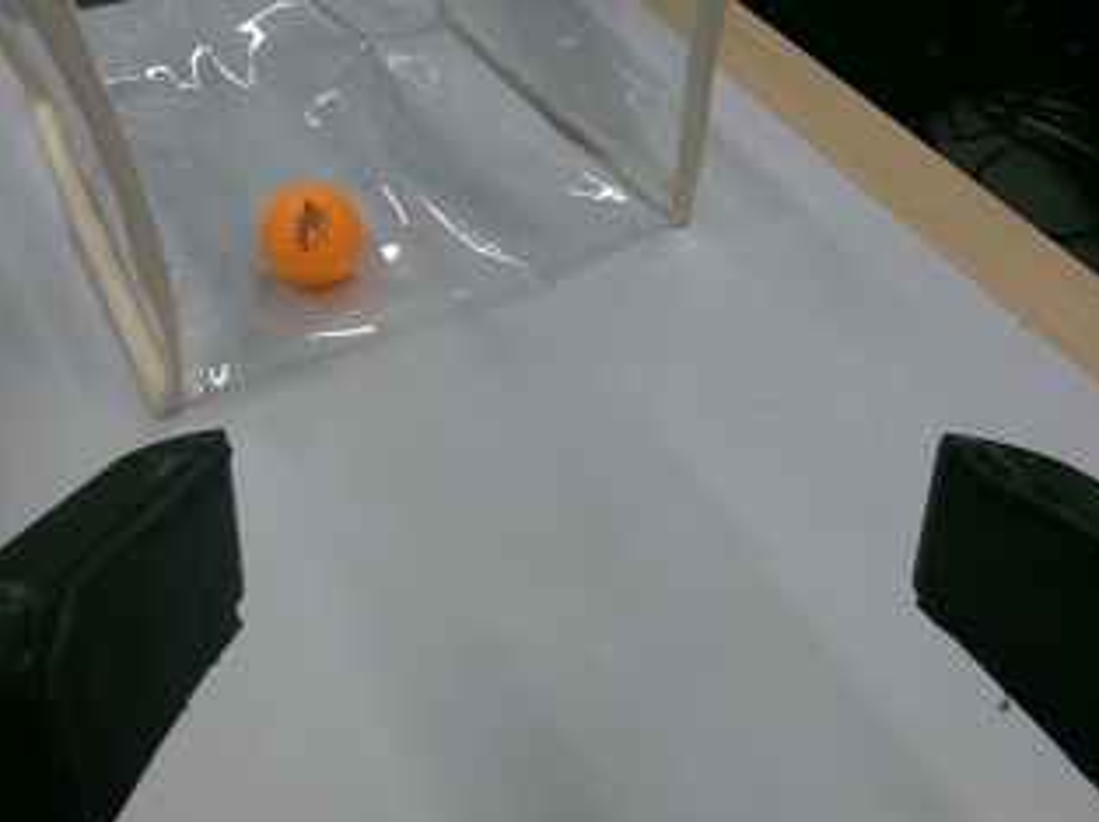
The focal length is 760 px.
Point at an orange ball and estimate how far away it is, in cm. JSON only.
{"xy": [309, 232], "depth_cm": 29.1}
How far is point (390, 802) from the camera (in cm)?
21.2
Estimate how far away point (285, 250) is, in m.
0.294
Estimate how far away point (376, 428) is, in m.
0.281
